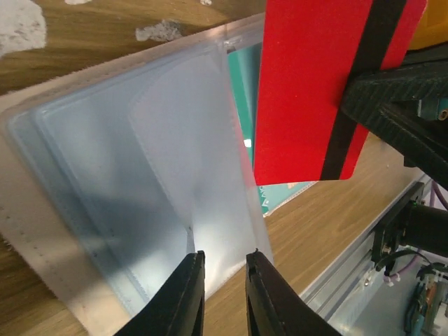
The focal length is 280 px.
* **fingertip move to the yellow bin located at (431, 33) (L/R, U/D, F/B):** Right by 15.5 cm, up by 7.7 cm, forward by 15.6 cm.
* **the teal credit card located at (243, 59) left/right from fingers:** Right by 0.8 cm.
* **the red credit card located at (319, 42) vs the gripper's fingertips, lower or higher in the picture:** Higher.
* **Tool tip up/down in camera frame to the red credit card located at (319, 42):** Up.
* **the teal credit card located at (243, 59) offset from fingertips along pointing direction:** 5.5 cm.
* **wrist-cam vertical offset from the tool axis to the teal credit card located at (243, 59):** Up by 6.4 cm.
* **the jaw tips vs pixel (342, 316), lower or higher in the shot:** Higher.
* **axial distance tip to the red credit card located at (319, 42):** 4.3 cm.
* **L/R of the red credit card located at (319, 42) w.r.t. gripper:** Right.
